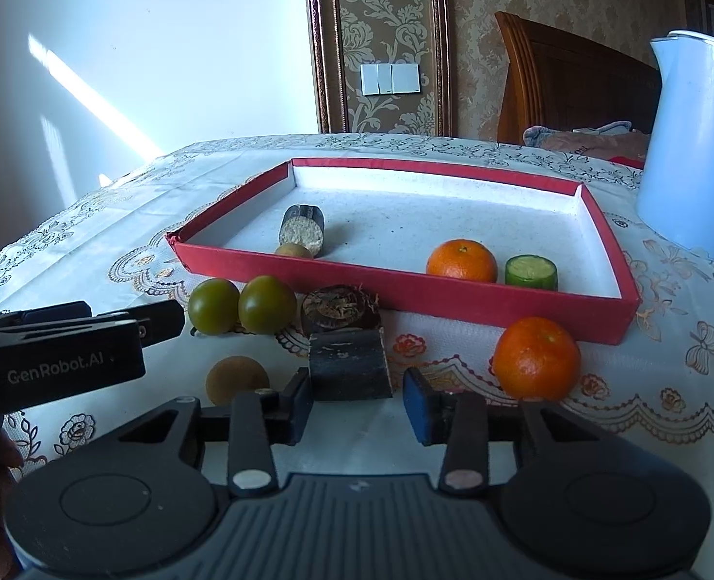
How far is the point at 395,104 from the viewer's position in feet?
3.02

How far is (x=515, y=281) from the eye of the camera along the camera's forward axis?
0.19 m

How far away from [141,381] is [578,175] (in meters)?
0.54

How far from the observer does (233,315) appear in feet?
0.67

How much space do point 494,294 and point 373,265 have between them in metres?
0.10

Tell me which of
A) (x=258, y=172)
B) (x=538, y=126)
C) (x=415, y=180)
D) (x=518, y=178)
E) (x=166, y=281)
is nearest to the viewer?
(x=166, y=281)

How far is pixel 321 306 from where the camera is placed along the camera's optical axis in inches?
7.44

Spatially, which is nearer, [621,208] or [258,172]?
[621,208]

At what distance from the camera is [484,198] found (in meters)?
0.33

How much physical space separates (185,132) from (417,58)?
678 mm

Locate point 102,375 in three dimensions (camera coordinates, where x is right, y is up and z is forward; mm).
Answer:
(-80, -27, 91)

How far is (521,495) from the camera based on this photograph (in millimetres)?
49

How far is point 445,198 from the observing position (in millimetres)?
341

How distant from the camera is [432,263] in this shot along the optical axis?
0.674ft

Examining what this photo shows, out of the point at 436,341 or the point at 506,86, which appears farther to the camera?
the point at 506,86

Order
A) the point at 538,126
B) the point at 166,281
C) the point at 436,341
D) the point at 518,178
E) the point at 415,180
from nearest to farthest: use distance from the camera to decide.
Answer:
the point at 436,341 → the point at 166,281 → the point at 518,178 → the point at 415,180 → the point at 538,126

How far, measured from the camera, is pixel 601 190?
1.209 feet

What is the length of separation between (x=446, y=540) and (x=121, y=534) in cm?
4.9

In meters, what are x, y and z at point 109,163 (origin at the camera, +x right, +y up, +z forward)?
(-0.696, 0.354, 0.798)

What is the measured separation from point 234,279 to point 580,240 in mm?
282

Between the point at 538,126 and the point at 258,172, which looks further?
the point at 538,126

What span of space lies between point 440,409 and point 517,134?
3.933ft

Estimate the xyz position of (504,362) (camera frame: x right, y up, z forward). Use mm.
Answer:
(66, -33, 151)
